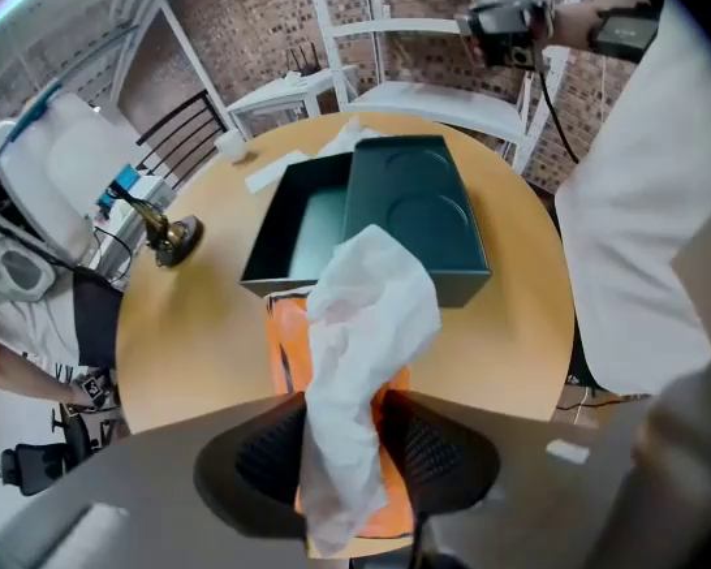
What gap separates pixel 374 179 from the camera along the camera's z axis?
20.9 centimetres

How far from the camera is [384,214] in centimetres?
18.5

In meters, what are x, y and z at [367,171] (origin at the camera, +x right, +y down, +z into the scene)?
(0.016, -0.135, 0.218)

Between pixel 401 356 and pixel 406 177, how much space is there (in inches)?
7.77

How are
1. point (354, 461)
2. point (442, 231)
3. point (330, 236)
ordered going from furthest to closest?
point (330, 236), point (442, 231), point (354, 461)

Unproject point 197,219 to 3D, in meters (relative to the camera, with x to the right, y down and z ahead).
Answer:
(-0.334, -0.145, 0.339)

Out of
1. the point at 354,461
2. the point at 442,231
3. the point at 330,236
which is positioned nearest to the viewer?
the point at 354,461

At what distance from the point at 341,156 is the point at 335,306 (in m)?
0.271

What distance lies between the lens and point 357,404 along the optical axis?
0.070 metres

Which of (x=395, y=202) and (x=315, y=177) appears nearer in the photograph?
(x=395, y=202)

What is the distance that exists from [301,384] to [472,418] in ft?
0.255

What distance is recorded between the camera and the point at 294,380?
9.2 cm

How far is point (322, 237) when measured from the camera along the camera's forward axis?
265 millimetres

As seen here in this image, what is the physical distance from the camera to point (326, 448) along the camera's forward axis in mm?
67

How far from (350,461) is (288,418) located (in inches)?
1.41

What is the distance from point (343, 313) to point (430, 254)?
10.7 cm

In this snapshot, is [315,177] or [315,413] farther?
[315,177]

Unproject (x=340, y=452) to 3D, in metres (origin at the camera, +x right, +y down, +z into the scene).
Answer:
(-0.005, 0.071, 0.066)

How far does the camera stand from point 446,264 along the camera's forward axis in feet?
0.508

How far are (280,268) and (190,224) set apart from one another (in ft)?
0.901

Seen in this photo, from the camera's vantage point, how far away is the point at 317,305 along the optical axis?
8.8 cm

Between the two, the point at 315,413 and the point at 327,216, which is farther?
the point at 327,216

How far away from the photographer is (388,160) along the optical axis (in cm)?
22.1
